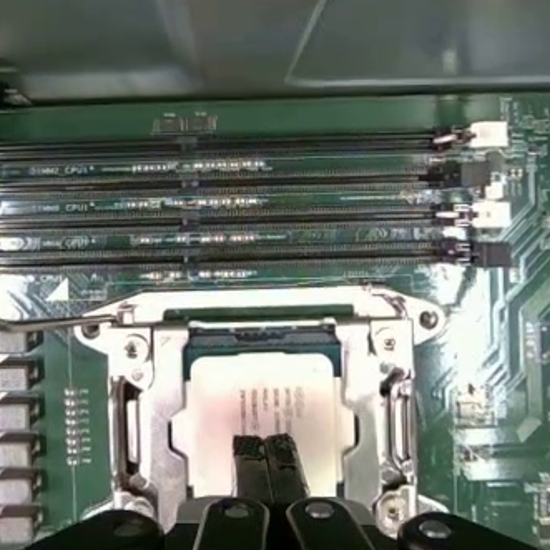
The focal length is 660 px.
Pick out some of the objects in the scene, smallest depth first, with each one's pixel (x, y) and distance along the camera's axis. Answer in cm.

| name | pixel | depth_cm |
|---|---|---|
| silver screw | [432, 529] | 10.6 |
| silver screw | [318, 510] | 11.3 |

